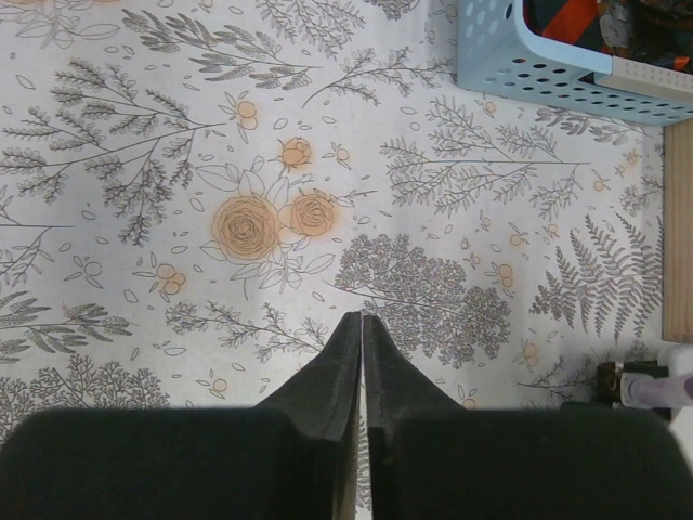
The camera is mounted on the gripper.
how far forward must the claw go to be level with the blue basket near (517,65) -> 18.8 cm.
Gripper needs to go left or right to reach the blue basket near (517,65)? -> Right.
